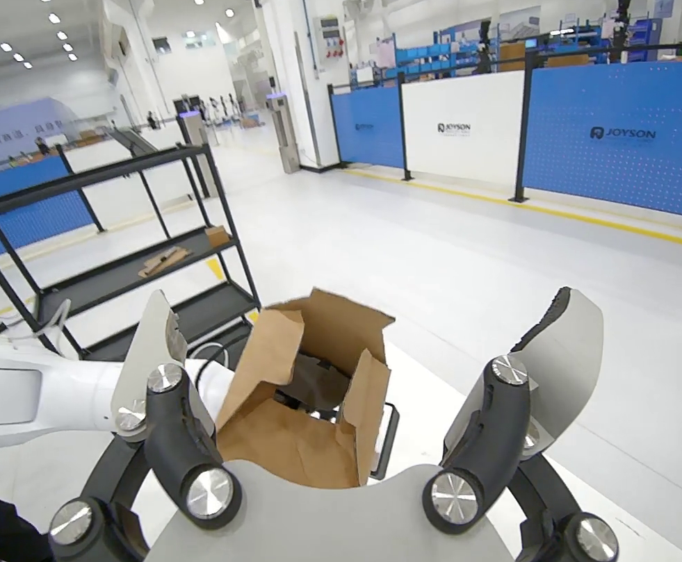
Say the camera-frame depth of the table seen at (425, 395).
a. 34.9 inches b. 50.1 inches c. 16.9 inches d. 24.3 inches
d. 24.3 inches
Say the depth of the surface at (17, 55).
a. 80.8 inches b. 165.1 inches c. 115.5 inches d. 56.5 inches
b. 165.1 inches
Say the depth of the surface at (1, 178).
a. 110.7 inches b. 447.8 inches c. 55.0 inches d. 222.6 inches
a. 110.7 inches
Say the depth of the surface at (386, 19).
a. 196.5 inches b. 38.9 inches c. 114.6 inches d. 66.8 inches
a. 196.5 inches
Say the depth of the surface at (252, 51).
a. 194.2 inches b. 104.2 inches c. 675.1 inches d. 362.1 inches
a. 194.2 inches
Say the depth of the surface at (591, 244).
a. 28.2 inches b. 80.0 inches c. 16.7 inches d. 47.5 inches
b. 80.0 inches
